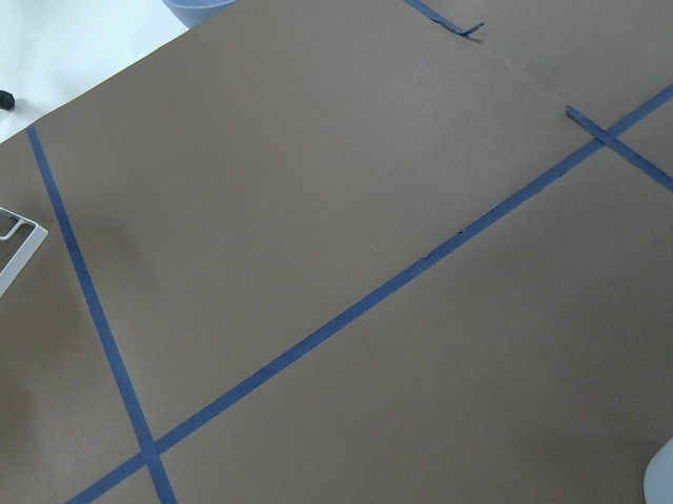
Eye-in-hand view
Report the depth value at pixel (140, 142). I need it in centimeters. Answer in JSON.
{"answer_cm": 47.9}
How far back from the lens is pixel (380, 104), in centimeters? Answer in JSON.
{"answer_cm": 43.6}
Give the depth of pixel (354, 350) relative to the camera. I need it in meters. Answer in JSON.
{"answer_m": 0.335}
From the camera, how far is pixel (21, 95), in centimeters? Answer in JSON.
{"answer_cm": 73.5}
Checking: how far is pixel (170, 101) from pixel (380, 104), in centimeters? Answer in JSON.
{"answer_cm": 21.8}
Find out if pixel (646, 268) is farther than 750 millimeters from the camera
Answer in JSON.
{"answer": false}
